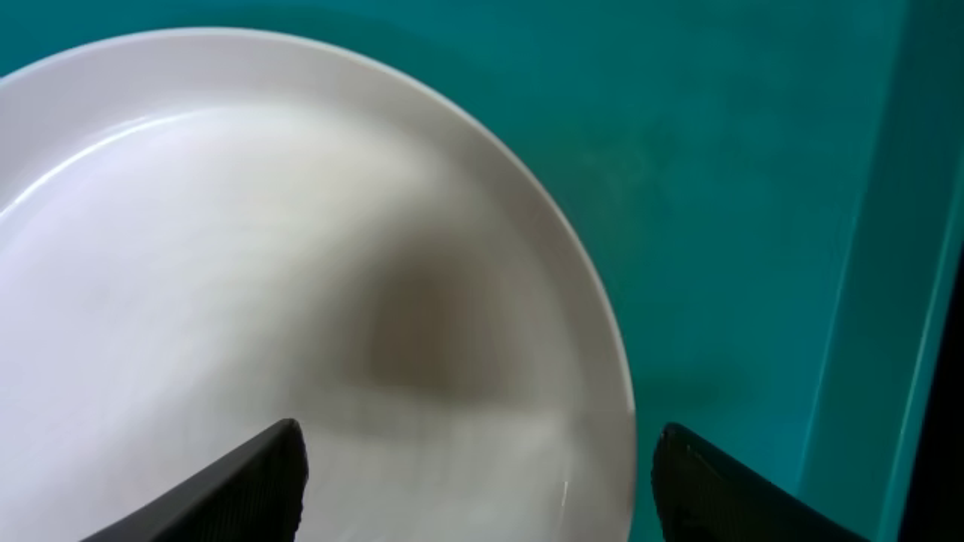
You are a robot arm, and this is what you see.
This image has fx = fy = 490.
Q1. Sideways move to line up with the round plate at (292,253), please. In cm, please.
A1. 4.7 to the left

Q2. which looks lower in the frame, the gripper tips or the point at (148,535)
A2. the point at (148,535)

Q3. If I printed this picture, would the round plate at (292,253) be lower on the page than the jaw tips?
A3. no

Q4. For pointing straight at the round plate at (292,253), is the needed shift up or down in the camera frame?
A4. up

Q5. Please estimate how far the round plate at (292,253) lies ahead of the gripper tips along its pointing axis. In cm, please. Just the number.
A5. 4.1

